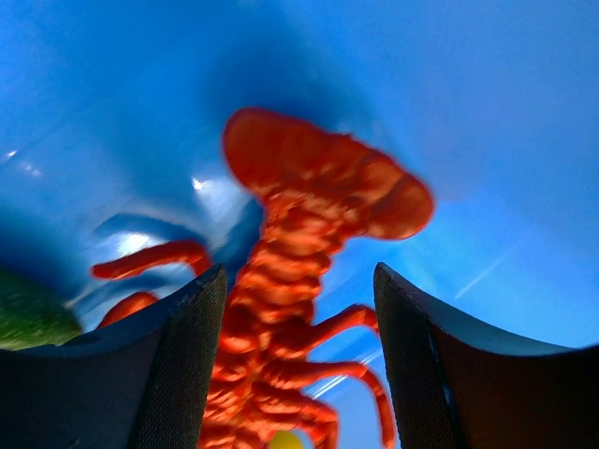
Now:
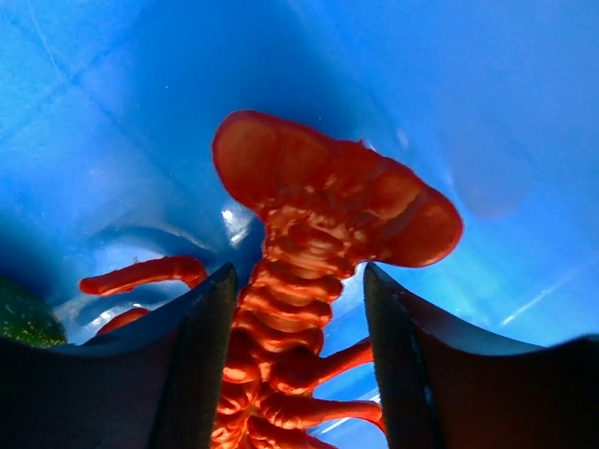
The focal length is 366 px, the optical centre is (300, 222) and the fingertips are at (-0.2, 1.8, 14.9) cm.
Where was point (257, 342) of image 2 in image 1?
[257, 315]
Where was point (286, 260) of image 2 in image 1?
[282, 240]
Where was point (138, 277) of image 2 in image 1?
[147, 261]
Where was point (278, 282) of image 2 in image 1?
[275, 260]
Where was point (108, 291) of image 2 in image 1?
[119, 275]
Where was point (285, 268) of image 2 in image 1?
[282, 247]
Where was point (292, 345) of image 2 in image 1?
[288, 316]
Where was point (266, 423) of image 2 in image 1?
[266, 386]
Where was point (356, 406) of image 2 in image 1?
[343, 366]
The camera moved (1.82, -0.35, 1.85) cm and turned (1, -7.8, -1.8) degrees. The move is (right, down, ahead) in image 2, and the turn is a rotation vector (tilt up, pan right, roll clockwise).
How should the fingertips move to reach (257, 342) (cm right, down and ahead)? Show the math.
In image 1: (257, 315)
Lens distortion: small
Without the rotation = (257, 315) rotated by (-1, 7.8, 1.8) degrees = (304, 321)
Disparity in x = 304 - 257 = 47 px
Pixels from centre = 304 - 300 = 4 px
Depth = (focal length * move right - pixels from centre * move ahead) / disparity = (366 * 1.82 - 4 * 1.85) / 47 = (666.12 - 7.4) / 47 = 658.72 / 47 = 14.0 cm
Right of the camera = (x - centre x) * depth / focal length = (257 - 300) * 14.0 / 366 = -1.6 cm
Down from the camera = (y - centre y) * depth / focal length = (342 - 222) * 14.0 / 366 = 4.6 cm
From the fingertips = (right, down, depth) - fingertips = (-1.6, 4.6, 14.0) - (-0.2, 1.8, 14.9) = (-1.4, 2.8, -0.9) cm
Is that point where the fingertips would close? maybe
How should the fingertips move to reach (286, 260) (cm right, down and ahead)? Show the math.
In image 1: (282, 240)
Lens distortion: small
Without the rotation = (282, 240) rotated by (-1, 7.8, 1.8) degrees = (331, 247)
Disparity in x = 331 - 286 = 45 px
Pixels from centre = 331 - 300 = 31 px
Depth = (focal length * move right - pixels from centre * move ahead) / disparity = (366 * 1.82 - 31 * 1.85) / 45 = (666.12 - 57.35) / 45 = 608.77 / 45 = 13.5 cm
Right of the camera = (x - centre x) * depth / focal length = (286 - 300) * 13.5 / 366 = -0.5 cm
Down from the camera = (y - centre y) * depth / focal length = (260 - 222) * 13.5 / 366 = 1.4 cm
From the fingertips = (right, down, depth) - fingertips = (-0.5, 1.4, 13.5) - (-0.2, 1.8, 14.9) = (-0.3, -0.4, -1.4) cm
Is that point where the fingertips would close? maybe
